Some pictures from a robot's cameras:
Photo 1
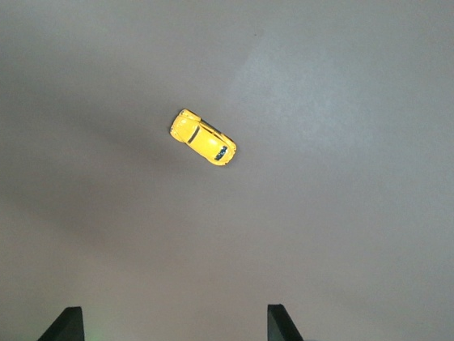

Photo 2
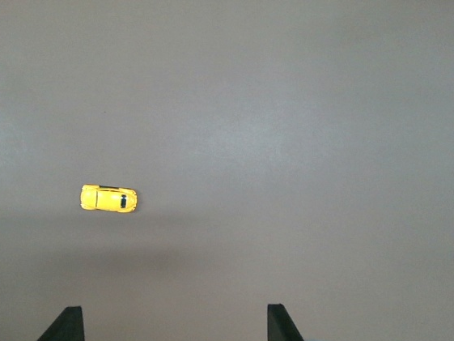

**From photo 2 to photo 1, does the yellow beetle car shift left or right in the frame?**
right

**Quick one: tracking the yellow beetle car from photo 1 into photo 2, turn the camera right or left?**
left

